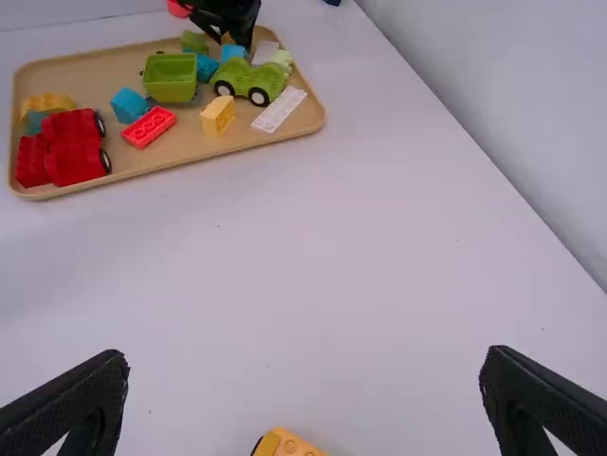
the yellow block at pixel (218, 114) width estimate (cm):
3.5
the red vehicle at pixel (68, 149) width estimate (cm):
9.1
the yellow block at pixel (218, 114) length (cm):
5.4
